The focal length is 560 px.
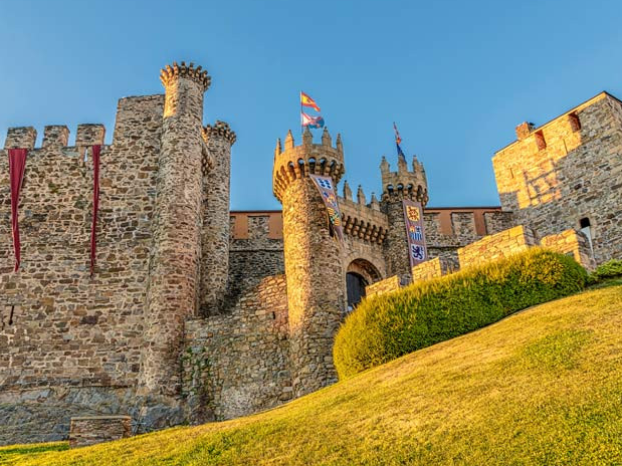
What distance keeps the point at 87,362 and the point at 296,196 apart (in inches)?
363

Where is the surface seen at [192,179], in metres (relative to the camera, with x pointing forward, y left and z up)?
(20.97, 4.48, 2.03)

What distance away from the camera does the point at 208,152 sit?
77.3 feet

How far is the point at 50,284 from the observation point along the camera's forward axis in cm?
1973

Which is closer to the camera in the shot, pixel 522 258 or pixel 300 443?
pixel 300 443

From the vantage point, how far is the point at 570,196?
79.7ft

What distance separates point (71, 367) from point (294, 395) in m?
7.67

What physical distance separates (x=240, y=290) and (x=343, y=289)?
18.4 feet

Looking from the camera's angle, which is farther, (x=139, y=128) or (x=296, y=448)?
(x=139, y=128)

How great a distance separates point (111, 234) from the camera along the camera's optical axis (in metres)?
20.7

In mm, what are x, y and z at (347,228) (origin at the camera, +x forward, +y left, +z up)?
(22438, -1431, 179)

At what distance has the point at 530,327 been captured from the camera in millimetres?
10992

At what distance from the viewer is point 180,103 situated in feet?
71.7

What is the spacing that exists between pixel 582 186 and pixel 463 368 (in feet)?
55.6

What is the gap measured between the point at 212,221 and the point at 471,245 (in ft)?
35.8

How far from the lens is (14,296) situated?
1951cm

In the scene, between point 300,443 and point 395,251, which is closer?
point 300,443

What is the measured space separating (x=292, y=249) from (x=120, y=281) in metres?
6.34

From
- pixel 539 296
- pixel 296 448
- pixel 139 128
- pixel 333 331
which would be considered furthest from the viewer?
pixel 139 128

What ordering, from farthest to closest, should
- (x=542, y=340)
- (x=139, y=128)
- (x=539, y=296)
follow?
(x=139, y=128) → (x=539, y=296) → (x=542, y=340)

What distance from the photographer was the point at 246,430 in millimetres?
9639

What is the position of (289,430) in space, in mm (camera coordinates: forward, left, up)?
(9093, 348, -3214)

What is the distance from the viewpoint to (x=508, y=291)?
45.2 ft
